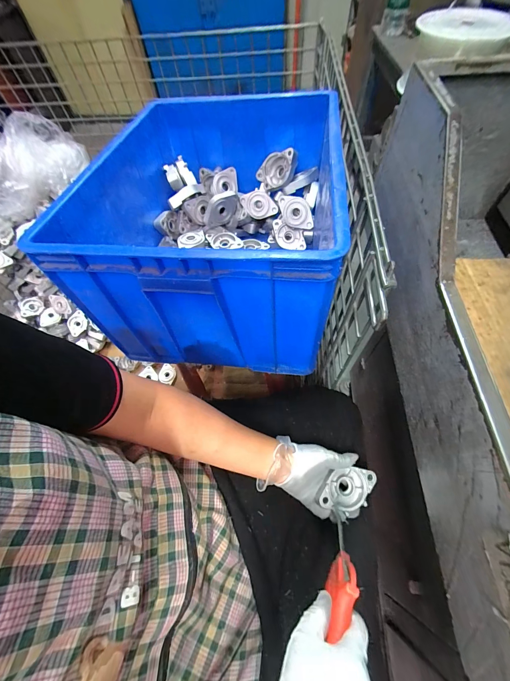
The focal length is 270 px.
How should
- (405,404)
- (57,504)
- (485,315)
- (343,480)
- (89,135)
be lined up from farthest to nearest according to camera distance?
1. (89,135)
2. (343,480)
3. (405,404)
4. (485,315)
5. (57,504)

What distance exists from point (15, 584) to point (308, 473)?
0.34 metres

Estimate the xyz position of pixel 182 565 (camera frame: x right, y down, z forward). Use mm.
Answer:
(-80, 248, 303)

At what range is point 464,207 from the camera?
0.57 m

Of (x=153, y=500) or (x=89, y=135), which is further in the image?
(x=89, y=135)

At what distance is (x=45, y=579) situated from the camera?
169 mm

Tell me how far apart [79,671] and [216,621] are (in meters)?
0.21

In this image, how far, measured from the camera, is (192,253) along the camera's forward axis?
30.9 centimetres

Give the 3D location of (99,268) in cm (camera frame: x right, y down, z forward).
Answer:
(-20.3, -9.4, 35.8)

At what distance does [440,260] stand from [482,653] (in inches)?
14.46

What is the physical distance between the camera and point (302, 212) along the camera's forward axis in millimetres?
661

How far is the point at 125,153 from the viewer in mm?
572

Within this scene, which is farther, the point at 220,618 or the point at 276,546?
the point at 276,546

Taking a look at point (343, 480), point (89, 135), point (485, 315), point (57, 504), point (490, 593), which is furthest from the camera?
point (89, 135)

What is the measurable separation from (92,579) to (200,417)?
18.8cm

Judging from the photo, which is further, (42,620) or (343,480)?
(343,480)

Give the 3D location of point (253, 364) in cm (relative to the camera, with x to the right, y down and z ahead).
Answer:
(-0.2, 4.6, 52.9)

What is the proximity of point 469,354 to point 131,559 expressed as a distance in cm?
36.6

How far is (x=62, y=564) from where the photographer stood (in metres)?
0.18

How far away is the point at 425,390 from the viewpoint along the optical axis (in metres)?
0.33

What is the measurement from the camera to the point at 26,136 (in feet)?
3.04

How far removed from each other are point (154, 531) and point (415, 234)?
0.49 meters

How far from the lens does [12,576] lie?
154 millimetres
